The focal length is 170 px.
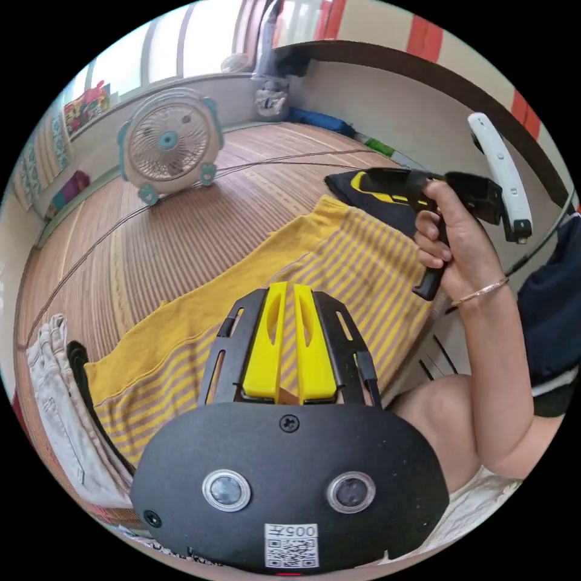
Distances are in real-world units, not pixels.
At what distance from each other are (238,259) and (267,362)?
242mm

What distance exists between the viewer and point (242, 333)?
0.273ft

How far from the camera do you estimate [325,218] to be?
0.32 m

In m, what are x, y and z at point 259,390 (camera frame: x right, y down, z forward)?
(-0.013, 0.039, 0.062)

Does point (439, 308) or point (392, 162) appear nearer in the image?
point (439, 308)

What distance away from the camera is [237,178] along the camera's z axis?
1.316 ft

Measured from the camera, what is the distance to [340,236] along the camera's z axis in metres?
0.30

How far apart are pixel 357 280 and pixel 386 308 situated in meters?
0.07

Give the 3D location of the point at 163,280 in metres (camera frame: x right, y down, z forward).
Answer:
(-0.222, -0.025, 0.242)

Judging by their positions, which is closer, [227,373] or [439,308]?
[227,373]

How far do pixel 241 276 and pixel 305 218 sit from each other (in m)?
0.16

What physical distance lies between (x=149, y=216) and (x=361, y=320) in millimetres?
520

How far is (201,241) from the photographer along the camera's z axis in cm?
28.7

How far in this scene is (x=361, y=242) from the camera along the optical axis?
297 millimetres

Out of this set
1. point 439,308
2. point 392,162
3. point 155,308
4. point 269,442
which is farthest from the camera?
point 392,162

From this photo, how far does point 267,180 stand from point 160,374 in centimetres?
49.6

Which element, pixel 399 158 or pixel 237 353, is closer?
pixel 237 353

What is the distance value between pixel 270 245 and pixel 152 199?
0.36 m

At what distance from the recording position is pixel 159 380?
16.9 centimetres

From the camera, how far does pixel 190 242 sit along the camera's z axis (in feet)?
0.93

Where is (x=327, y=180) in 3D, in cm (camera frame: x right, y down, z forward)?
(8.3, -28.0, 35.9)

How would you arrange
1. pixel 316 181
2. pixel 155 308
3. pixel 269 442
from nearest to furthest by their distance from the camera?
1. pixel 269 442
2. pixel 155 308
3. pixel 316 181

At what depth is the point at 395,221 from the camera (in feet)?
1.08
